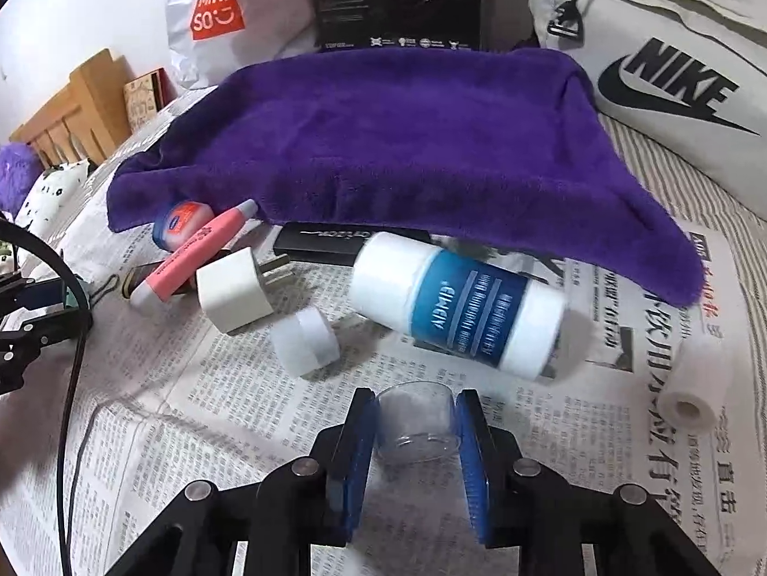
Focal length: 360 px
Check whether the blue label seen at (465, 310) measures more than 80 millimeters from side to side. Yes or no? No.
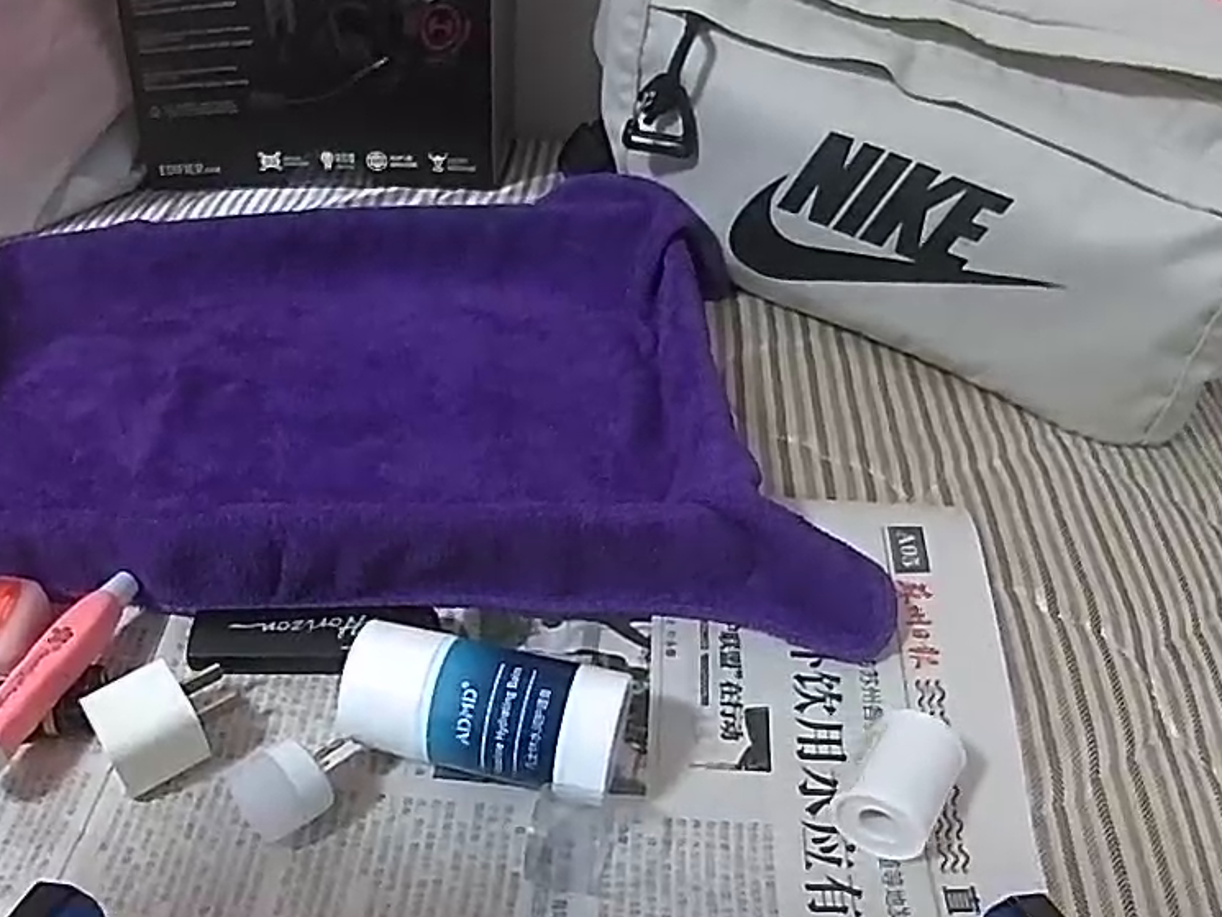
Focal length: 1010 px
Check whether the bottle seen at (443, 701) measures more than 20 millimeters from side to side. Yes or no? Yes.
